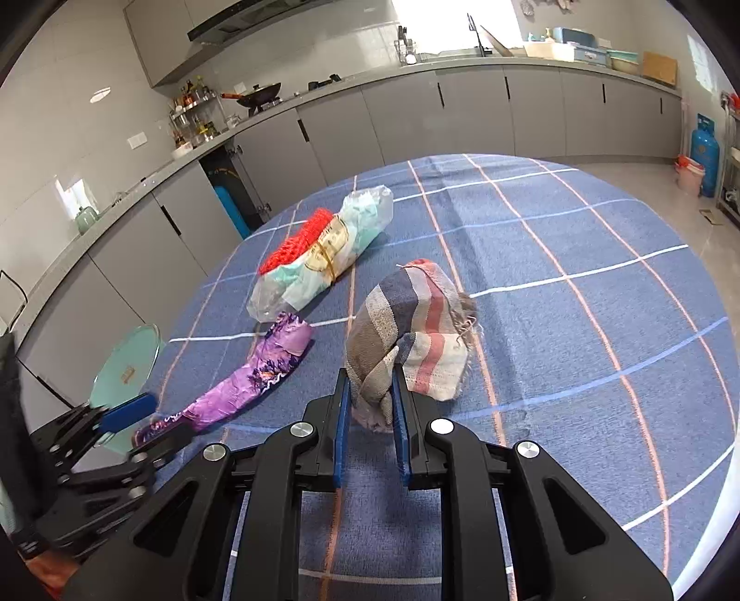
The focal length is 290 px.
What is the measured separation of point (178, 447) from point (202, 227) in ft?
4.074

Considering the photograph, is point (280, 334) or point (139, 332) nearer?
point (280, 334)

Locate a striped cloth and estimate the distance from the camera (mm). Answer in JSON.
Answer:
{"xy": [411, 333], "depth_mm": 121}

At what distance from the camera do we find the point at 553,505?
0.148 feet

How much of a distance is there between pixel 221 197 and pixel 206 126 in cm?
86.6

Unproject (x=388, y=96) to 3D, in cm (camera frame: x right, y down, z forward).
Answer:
(12.3, -114.8, 127.8)

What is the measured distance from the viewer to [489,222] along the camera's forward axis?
0.263 metres

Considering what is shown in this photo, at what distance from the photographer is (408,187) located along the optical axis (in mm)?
358

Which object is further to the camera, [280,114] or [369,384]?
[280,114]

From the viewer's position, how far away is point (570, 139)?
1.317 metres

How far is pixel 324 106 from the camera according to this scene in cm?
131.9

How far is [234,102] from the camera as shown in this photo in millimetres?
1634

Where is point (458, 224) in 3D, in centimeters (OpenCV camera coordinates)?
(9.5, -8.1, 27.5)

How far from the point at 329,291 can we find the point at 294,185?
1.644 meters

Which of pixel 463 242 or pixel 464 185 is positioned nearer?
pixel 463 242

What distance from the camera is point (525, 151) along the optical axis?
1448 millimetres

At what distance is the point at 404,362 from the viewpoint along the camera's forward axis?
0.383ft

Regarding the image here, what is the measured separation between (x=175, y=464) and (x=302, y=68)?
2287 mm
